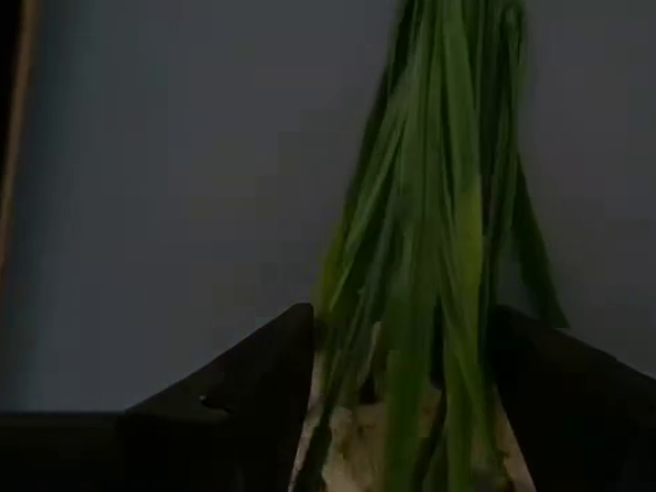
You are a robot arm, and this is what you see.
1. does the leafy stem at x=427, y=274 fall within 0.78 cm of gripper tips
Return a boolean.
false
